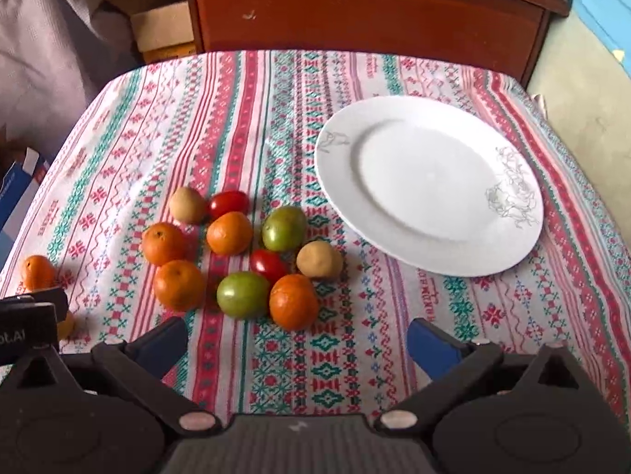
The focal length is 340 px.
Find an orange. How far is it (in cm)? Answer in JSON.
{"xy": [293, 299], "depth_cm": 18.7}
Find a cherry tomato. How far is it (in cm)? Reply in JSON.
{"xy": [229, 201], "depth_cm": 24.3}
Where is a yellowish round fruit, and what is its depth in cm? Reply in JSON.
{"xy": [318, 261], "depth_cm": 20.7}
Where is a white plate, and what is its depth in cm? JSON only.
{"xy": [428, 182], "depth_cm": 26.7}
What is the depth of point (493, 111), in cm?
33.4
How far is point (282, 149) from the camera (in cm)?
28.9
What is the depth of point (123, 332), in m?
0.20
